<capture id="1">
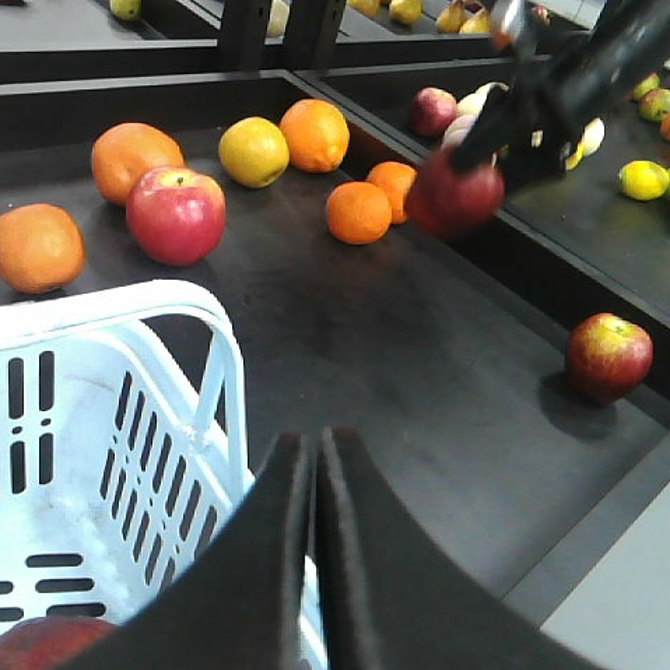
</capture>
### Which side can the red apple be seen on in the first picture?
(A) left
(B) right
A

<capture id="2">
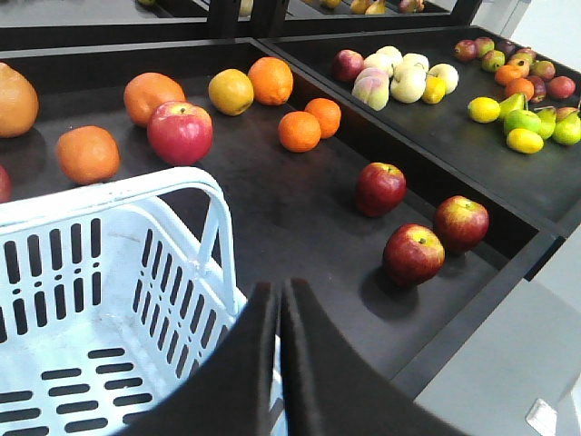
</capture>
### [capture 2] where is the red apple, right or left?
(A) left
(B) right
A

